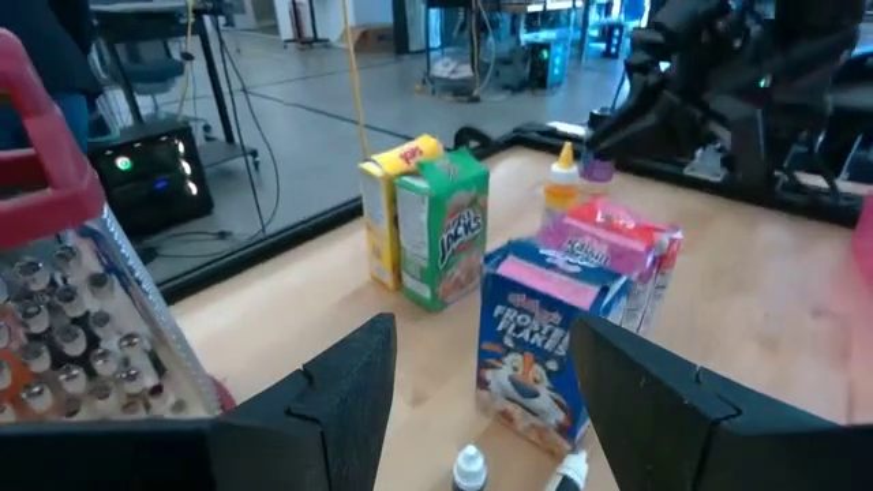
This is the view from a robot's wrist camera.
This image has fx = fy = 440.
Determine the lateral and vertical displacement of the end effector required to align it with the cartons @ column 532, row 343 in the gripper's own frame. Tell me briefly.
Go 0.041 meters right and 0.078 meters down.
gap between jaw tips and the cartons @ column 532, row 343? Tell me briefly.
About 0.148 meters from the cartons @ column 532, row 343.
